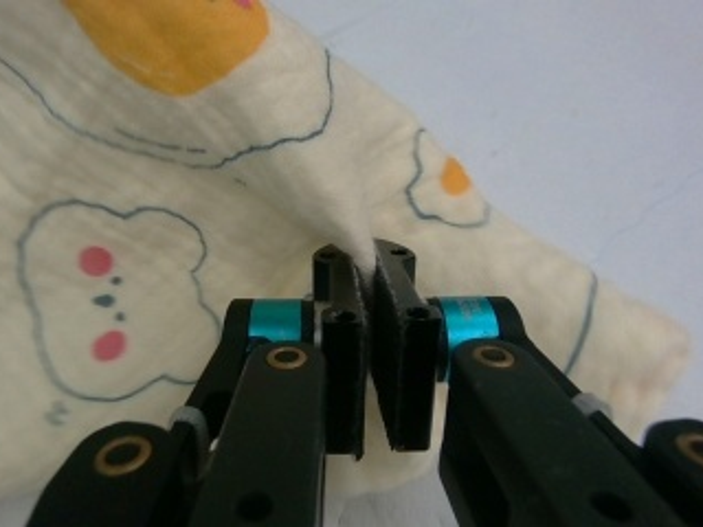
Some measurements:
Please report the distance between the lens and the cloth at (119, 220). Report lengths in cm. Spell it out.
Fourteen centimetres
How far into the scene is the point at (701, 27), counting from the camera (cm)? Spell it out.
Twenty-one centimetres
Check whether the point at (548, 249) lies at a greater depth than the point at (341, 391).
Yes
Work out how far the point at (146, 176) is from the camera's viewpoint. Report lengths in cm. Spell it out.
Fourteen centimetres
